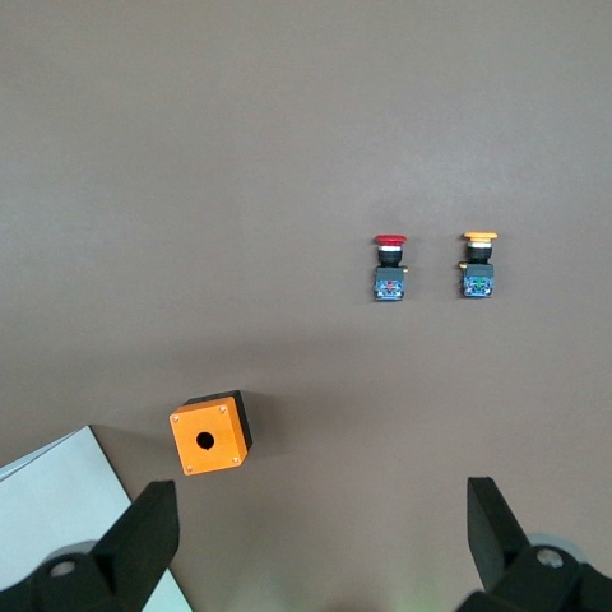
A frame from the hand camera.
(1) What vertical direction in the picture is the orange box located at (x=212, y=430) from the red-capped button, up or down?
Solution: down
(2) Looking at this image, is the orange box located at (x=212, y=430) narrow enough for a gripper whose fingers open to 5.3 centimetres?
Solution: no
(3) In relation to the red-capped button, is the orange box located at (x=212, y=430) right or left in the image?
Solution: left
